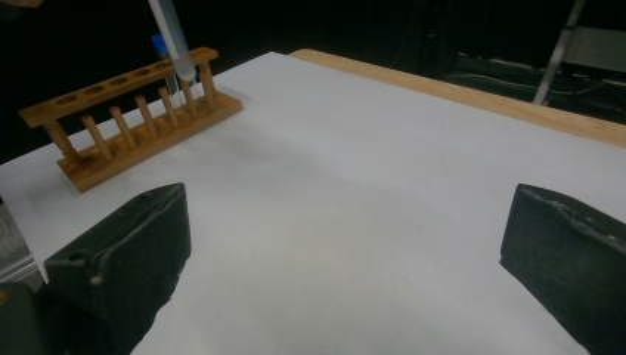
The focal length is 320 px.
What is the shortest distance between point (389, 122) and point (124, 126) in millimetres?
339

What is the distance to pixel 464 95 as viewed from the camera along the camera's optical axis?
0.52 metres

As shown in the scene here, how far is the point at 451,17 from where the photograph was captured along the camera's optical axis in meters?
1.52

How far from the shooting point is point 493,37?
1.92 meters

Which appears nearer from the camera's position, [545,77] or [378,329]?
[378,329]

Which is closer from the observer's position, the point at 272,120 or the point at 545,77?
the point at 272,120

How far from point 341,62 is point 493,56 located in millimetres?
1771

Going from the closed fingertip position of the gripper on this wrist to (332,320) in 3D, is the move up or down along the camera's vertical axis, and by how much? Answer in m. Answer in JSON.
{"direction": "down", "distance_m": 0.099}

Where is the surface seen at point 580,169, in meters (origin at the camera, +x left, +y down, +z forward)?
(-0.286, -0.008, 0.339)

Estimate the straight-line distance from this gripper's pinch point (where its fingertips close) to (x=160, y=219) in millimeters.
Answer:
58

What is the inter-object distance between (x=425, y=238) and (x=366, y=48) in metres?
1.55

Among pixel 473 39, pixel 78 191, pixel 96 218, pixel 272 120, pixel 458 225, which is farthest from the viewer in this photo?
pixel 473 39

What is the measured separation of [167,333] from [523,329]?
0.835 feet

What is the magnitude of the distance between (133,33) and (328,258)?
0.78m

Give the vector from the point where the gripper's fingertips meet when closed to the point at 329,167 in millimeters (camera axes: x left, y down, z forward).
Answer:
(-11, -17, 261)

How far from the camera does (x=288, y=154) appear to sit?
397mm

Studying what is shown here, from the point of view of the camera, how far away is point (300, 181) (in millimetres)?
359

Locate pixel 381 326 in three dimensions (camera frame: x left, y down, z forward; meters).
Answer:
(-0.050, 0.107, 0.230)

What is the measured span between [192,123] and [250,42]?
0.70 m

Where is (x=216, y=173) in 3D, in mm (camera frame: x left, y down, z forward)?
(113, -4, 378)

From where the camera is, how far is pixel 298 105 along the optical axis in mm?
492

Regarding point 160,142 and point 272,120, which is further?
point 272,120

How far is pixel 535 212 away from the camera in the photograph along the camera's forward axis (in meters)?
0.08

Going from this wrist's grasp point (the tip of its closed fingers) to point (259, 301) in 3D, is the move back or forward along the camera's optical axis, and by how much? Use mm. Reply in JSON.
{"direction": "forward", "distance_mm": 139}

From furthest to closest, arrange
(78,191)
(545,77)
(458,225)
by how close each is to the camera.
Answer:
(545,77) → (78,191) → (458,225)

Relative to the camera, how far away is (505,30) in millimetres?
1864

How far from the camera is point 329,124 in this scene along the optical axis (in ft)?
1.46
